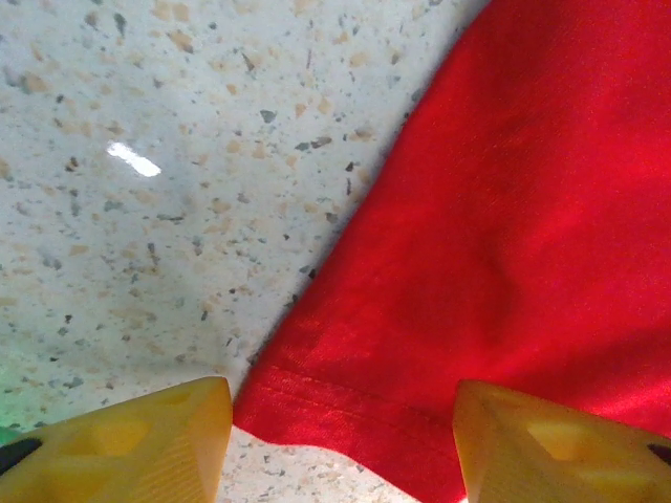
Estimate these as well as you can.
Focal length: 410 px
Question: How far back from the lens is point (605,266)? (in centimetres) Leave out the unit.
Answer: 9.9

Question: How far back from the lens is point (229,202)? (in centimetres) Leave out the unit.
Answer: 8.4

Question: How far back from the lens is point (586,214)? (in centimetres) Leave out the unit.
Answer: 9.2

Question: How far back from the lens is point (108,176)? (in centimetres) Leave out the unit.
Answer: 7.9

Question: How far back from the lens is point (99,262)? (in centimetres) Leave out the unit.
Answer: 8.6

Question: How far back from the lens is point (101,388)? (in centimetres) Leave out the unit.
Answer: 10.0

